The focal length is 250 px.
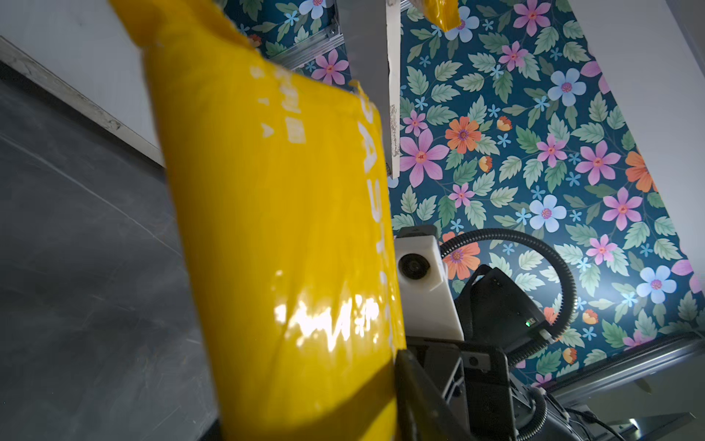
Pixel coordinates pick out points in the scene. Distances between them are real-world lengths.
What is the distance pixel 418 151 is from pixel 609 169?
1.534ft

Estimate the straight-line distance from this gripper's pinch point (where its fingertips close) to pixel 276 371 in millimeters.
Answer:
46

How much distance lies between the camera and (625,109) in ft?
2.021

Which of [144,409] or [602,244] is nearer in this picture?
[144,409]

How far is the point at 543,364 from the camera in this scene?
63.3cm

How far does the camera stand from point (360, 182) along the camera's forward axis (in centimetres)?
7.4

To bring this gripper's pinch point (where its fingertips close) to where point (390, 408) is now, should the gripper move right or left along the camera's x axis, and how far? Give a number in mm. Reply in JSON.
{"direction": "right", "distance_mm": 17}

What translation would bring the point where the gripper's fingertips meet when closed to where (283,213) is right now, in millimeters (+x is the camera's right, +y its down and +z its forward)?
(-12, -53, -38)

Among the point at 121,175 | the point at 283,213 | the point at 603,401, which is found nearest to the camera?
the point at 283,213

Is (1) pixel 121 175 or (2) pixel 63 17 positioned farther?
(1) pixel 121 175

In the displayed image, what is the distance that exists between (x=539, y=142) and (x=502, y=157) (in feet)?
0.313

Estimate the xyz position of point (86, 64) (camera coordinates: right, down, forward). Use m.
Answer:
(-0.226, -0.134, 0.221)

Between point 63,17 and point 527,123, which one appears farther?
point 527,123

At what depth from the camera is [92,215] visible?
9.48 inches

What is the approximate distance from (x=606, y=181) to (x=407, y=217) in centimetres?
49.1

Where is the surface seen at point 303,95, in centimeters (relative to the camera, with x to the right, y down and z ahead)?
(-0.9, -3.0, 6.2)

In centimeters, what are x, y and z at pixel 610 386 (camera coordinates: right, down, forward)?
(66.6, 37.1, 60.1)

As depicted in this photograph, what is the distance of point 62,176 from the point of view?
0.749 ft

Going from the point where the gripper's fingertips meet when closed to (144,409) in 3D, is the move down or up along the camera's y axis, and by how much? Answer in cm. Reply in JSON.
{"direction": "down", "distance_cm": 10.3}

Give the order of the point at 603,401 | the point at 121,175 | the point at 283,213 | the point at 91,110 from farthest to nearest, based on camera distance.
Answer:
the point at 603,401 > the point at 121,175 > the point at 91,110 > the point at 283,213

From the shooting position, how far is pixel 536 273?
24.76 inches

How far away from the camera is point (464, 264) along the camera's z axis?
2.118 feet

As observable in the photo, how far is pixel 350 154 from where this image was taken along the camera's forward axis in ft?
0.236

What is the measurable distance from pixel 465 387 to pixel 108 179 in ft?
1.287

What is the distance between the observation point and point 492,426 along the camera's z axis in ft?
0.523

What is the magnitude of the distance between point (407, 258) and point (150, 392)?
0.854 ft

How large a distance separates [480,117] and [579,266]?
431mm
